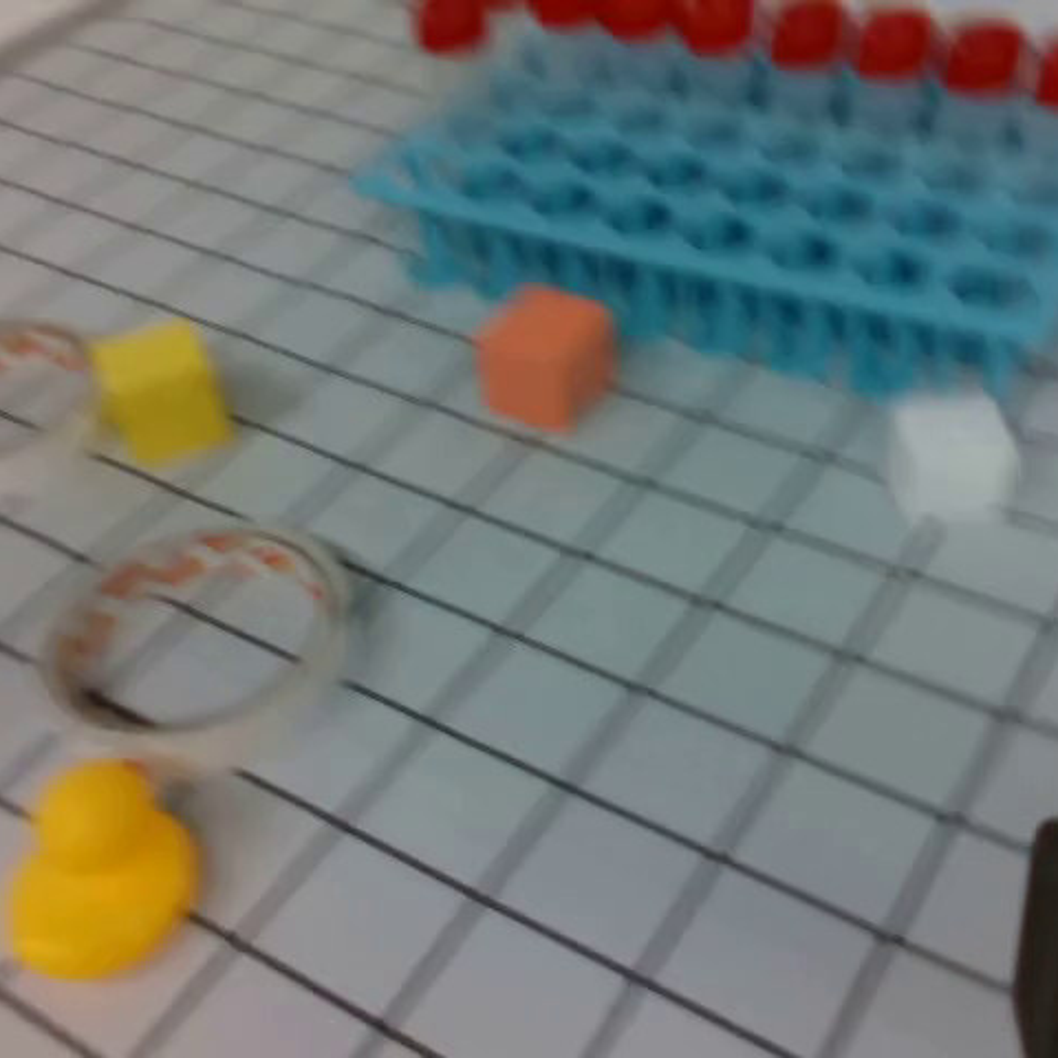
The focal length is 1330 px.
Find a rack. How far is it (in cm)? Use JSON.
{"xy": [772, 219], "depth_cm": 47.4}
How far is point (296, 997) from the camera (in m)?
0.335
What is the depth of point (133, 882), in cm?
33.7
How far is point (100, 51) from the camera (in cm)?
73.3
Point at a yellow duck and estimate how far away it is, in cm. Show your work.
Location: (102, 871)
Endpoints: (31, 849), (193, 906)
Size in the image = √((193 - 31)² + (906 - 849)²) = 172 px
Physical size ≈ 4.3 cm
Depth = focal length × physical size / size in the image = 1330 × 4.3 / 172 = 33.2 cm
